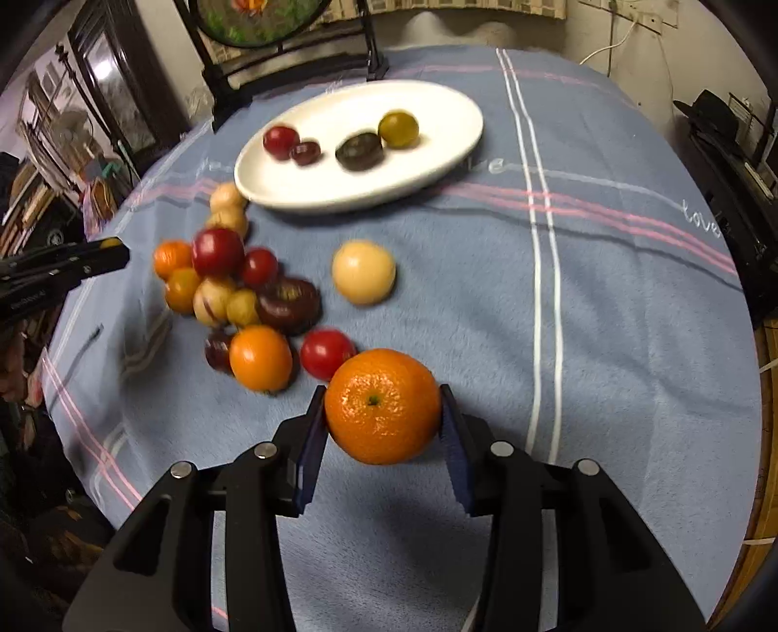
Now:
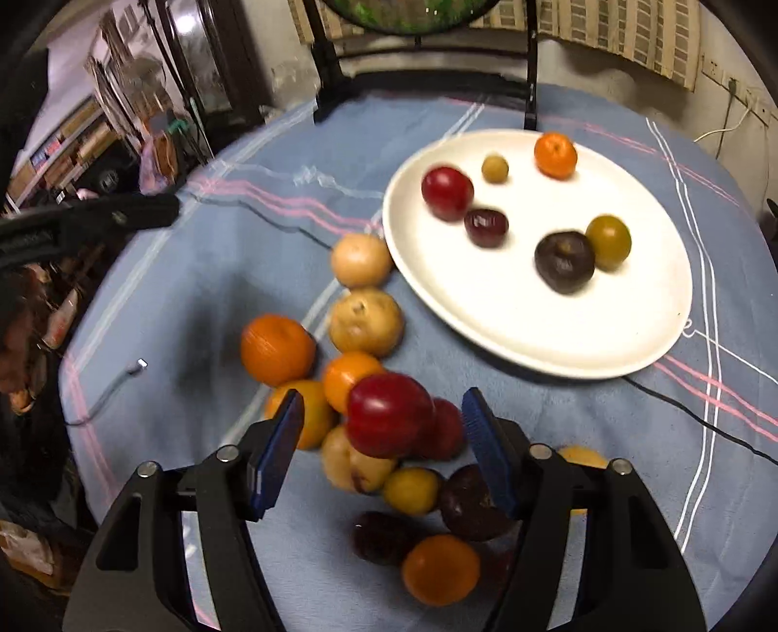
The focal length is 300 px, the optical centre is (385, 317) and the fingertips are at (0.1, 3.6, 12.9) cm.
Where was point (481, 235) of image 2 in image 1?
[299, 159]
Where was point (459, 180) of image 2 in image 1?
[287, 132]
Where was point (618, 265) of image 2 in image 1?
[408, 142]
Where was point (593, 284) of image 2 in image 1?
[388, 161]
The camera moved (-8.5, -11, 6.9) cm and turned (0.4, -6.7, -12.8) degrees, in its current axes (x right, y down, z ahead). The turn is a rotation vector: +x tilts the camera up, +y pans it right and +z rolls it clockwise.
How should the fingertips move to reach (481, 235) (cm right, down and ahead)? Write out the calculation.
Same point in image 1: (299, 159)
Lens distortion: too large to triangulate
Depth by eye ≈ 19.6 cm
Right of the camera ≈ 6.7 cm
Down from the camera ≈ -5.7 cm
From the fingertips = (right, down, depth) − fingertips = (6.7, -5.7, 19.6) − (0.1, 3.6, 12.9) = (6.6, -9.3, 6.7) cm
Would closing now pinch that exact spot? no
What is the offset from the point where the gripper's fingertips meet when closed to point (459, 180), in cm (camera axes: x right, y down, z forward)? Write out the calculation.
Same point in image 1: (287, 132)
Lens distortion: too large to triangulate
Depth by eye ≈ 19.9 cm
Right of the camera ≈ 5.4 cm
Down from the camera ≈ -10.1 cm
From the fingertips = (right, down, depth) − fingertips = (5.4, -10.1, 19.9) − (0.1, 3.6, 12.9) = (5.3, -13.7, 7.0) cm
Would closing now pinch that exact spot? no
